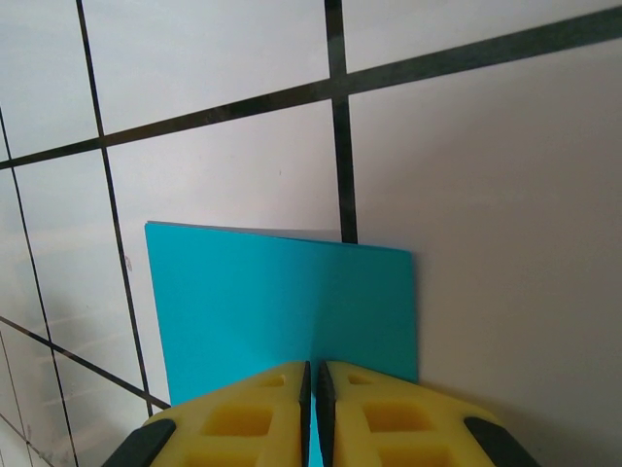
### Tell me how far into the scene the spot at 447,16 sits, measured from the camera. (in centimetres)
Depth: 6.2 cm.

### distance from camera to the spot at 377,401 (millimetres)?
Somewhere near 70 mm.

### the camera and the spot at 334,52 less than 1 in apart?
No.

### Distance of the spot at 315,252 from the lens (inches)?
Its depth is about 3.4 in.

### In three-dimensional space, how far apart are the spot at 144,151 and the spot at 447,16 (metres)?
Looks like 0.096 m.

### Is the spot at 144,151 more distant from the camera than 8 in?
No.

